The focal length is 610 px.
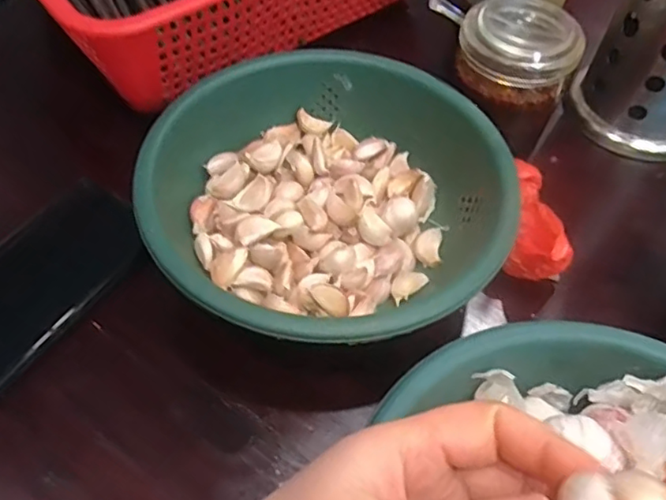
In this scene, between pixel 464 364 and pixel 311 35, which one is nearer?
pixel 464 364

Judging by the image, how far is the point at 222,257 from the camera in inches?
15.07

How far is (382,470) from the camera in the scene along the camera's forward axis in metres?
0.195

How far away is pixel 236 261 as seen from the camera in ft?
1.237

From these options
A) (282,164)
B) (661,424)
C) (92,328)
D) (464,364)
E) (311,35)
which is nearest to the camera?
(661,424)

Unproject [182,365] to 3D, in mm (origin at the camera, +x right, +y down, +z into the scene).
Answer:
(-98, 75, 386)

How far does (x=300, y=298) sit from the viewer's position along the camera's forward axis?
376 mm

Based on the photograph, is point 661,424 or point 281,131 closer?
point 661,424

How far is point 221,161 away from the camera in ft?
1.395

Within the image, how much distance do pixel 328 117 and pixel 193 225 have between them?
0.461ft

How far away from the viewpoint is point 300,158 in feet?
1.410

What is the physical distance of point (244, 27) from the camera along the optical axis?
465 mm

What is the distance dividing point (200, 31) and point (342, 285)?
0.211 m

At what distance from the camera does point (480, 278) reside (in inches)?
13.31

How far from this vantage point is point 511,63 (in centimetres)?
44.5

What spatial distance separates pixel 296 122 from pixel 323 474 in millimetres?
311

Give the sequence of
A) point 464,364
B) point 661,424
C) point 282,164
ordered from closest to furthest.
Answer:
point 661,424 → point 464,364 → point 282,164

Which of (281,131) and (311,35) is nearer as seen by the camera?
(281,131)

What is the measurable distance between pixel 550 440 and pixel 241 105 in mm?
314

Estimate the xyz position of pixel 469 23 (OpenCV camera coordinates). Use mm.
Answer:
(96, -161, 444)

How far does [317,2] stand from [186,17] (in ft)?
0.444

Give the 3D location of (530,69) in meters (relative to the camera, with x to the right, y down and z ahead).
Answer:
(0.140, -0.129, 0.446)

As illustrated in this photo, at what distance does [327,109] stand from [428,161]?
0.280ft
